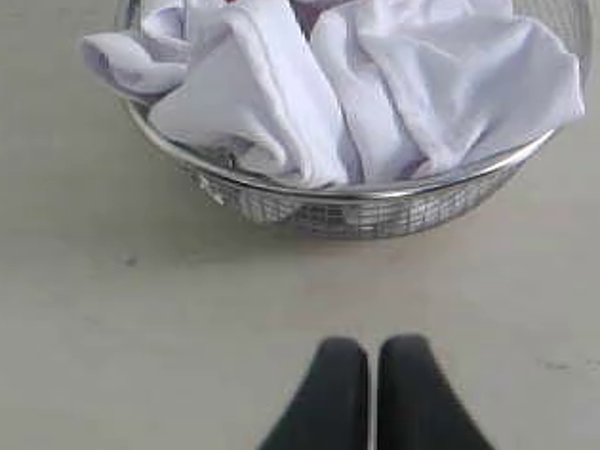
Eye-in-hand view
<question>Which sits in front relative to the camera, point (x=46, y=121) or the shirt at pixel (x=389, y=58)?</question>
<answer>That would be the shirt at pixel (x=389, y=58).</answer>
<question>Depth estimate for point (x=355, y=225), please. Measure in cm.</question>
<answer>That's 36.2cm.</answer>
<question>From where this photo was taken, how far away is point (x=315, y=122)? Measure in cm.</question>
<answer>About 32.3cm.</answer>
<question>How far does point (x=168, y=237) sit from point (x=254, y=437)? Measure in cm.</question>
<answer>roughly 11.4cm</answer>
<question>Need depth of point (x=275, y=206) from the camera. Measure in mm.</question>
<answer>353mm or so.</answer>
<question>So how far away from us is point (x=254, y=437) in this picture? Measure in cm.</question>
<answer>It's roughly 33.1cm from the lens.</answer>
